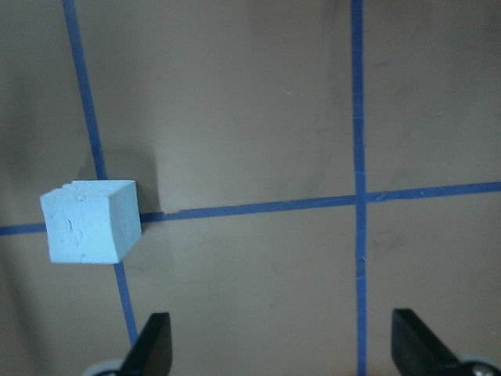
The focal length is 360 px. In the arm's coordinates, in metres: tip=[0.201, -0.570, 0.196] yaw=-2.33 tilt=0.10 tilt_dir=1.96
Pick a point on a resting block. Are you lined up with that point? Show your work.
Resting block: at (92, 225)
Where the gripper would land: (273, 206)
Error right in the image ≈ -0.149 m
Error up in the image ≈ 0.002 m
Image right, in the arm's axes = (cos(yaw), sin(yaw)) = (cos(-2.33), sin(-2.33)) = (-0.688, -0.725)
Image up, in the arm's axes = (-sin(yaw), cos(yaw)) = (0.725, -0.688)
Move = error right * image right + error up * image up = -0.149 * (-0.688, -0.725) + 0.002 * (0.725, -0.688) = (0.104, 0.107) m
Goal = tip + move = (0.201, -0.570) + (0.104, 0.107) = (0.305, -0.463) m
Distance to move = sqrt(0.104^2 + 0.107^2) = 0.149 m
Lined up (within 0.02 m)? 0.149 >= 0.02, so no
